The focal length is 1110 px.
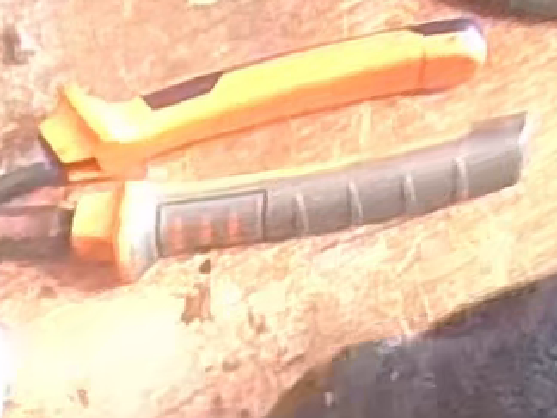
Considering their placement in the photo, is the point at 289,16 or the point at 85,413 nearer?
the point at 85,413

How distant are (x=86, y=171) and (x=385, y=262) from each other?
3.57 inches

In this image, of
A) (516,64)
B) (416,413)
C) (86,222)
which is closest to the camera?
(416,413)

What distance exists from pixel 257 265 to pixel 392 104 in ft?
0.219

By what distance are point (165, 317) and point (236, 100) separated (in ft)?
0.215

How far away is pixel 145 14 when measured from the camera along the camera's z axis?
35.5cm

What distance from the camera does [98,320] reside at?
0.319 m

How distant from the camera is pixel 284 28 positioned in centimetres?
35.0

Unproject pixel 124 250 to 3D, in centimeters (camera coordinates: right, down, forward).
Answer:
(-4.2, 1.1, 30.2)

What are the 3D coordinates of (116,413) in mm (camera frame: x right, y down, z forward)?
(-45, 57, 309)

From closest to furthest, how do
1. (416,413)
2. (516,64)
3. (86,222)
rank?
(416,413) < (86,222) < (516,64)

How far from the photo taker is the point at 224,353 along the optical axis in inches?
12.32

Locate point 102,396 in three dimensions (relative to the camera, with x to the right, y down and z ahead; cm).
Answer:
(-4.9, 5.2, 31.1)

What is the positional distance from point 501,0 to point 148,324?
144 millimetres

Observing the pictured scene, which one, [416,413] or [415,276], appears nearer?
[416,413]

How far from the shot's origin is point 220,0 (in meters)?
0.355

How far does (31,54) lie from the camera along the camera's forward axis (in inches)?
13.80

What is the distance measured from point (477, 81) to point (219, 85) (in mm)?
80

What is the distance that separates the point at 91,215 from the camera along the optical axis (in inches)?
12.00

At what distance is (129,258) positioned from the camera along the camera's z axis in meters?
0.303

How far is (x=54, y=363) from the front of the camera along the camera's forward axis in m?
0.314

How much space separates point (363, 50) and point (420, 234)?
56 millimetres

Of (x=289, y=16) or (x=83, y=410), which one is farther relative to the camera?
(x=289, y=16)
